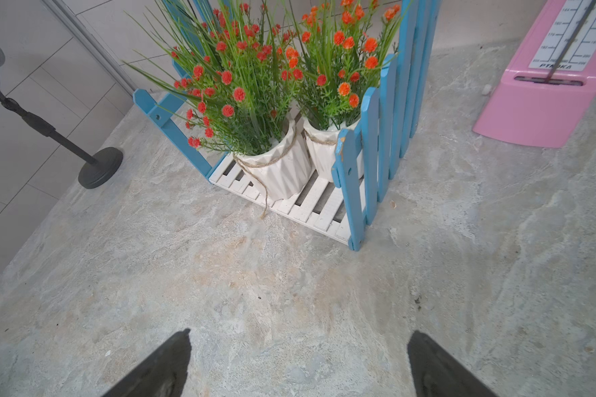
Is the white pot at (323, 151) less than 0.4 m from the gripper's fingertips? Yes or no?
yes
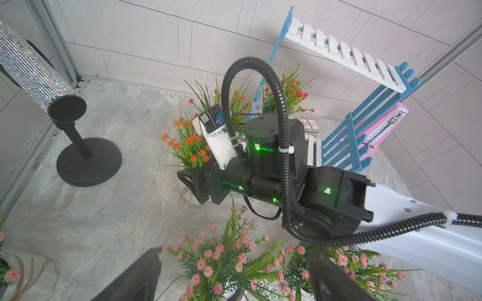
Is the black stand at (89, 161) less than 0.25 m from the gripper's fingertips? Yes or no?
no
